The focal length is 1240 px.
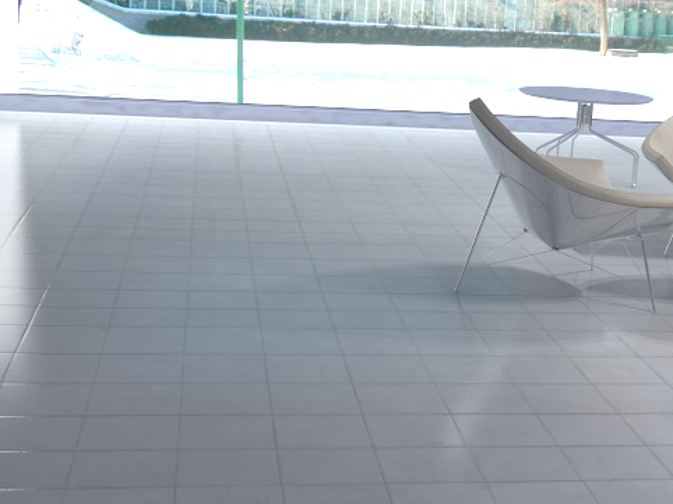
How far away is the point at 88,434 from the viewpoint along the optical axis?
10.7 feet

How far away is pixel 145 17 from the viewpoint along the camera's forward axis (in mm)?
10876

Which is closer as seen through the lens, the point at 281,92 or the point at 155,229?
the point at 155,229

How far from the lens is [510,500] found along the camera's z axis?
2936mm

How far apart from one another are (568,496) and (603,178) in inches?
97.1

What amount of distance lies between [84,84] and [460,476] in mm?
8514

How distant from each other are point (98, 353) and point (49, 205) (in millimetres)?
2305

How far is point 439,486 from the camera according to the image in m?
3.00

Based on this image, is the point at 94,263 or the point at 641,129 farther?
the point at 641,129

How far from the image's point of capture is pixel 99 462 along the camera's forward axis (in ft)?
10.1

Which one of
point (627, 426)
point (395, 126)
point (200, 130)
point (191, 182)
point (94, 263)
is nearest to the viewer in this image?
point (627, 426)

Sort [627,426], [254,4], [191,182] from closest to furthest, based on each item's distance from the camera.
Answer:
[627,426] → [191,182] → [254,4]

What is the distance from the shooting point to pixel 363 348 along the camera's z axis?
4.06 meters

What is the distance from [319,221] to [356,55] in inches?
211

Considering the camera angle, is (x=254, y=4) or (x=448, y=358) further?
(x=254, y=4)

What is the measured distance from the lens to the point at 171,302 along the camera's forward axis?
4.51 meters

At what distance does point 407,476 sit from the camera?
3056mm

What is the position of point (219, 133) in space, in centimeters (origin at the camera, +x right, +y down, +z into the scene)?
(-81, -83, 876)

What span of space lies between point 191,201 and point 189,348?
241 centimetres

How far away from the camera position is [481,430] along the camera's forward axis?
11.1 feet

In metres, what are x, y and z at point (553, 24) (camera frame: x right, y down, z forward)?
(1.98, -2.08, 11.22)

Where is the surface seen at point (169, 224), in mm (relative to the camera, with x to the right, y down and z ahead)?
(-761, -128, 5789)

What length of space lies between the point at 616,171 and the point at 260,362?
4712mm
